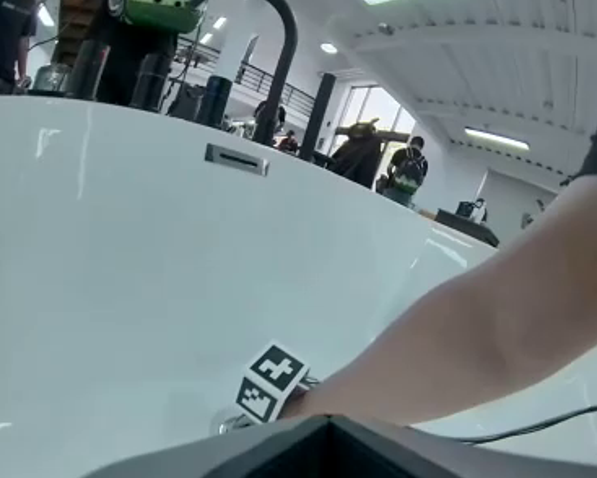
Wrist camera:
1. what is distance of point (186, 143) to the camera
In cm, please.
29
2. Which is nearer to the camera, would you say: point (501, 117) or point (142, 147)?
point (142, 147)
3. Point (503, 130) to point (194, 194), how far (cm)?
383
4. How far does the camera sit from point (350, 147) (cm)?
139
5. Give me the range from the camera to point (500, 116). In cm, please.
239
6. Need depth of point (503, 130) from the camera. In cm, please.
257
7. What's the z-distance of point (194, 194) from the camera (cm)?
31
